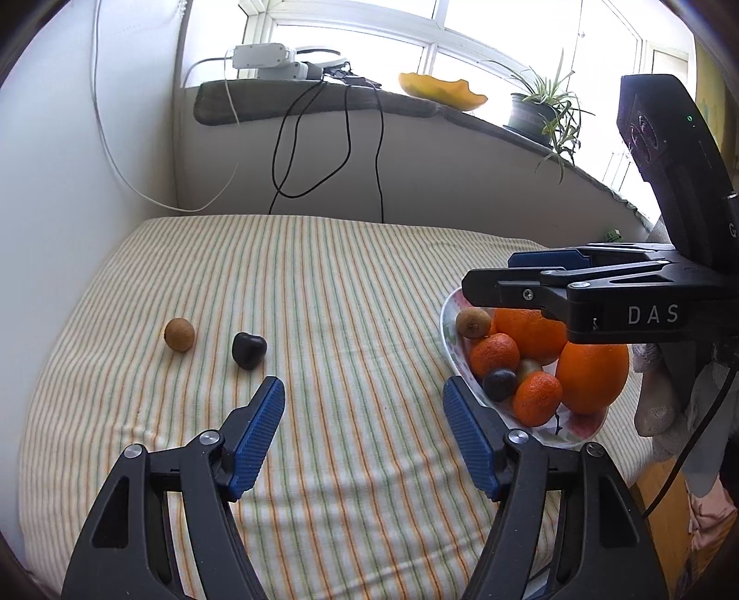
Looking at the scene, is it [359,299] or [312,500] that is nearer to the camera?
[312,500]

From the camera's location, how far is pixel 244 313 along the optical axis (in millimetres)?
221

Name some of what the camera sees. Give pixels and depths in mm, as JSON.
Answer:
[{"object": "brown longan", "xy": [179, 333], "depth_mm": 171}, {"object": "striped bed cover", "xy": [324, 286], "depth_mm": 263}]

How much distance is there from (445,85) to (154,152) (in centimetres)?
50.0

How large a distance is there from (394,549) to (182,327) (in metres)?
0.20

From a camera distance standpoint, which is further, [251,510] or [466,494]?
[466,494]

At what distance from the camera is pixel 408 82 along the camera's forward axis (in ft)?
1.38

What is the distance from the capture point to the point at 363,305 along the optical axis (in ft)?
0.83

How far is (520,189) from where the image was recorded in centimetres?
52.4

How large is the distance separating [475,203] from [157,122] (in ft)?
2.02

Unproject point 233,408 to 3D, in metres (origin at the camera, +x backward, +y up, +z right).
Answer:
(-0.158, -0.064, -0.083)

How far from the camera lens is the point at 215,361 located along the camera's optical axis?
18.2cm

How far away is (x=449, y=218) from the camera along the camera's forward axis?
55.0 cm

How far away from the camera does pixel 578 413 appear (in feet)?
0.51

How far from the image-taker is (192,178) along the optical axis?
1.317 ft

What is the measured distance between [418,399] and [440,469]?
0.172 ft

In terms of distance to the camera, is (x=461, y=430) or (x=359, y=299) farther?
(x=359, y=299)

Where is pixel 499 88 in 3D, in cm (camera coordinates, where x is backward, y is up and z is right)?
(-93.3, 104.8, 64.8)
